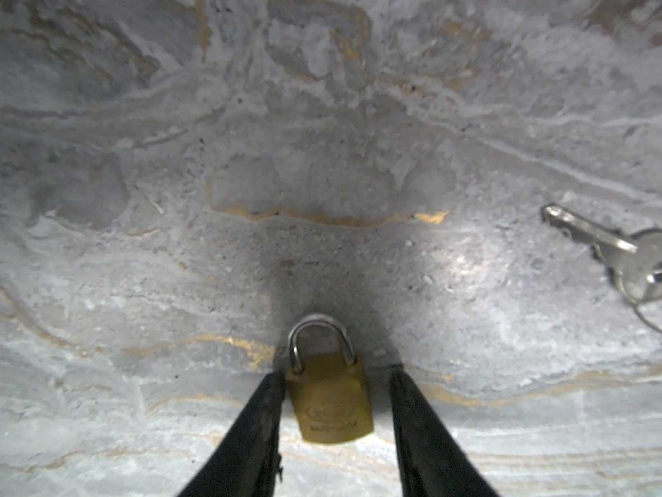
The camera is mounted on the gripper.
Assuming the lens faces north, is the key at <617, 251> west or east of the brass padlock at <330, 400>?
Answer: East
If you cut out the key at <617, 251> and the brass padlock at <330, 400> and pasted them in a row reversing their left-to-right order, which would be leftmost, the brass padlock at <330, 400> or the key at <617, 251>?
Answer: The key
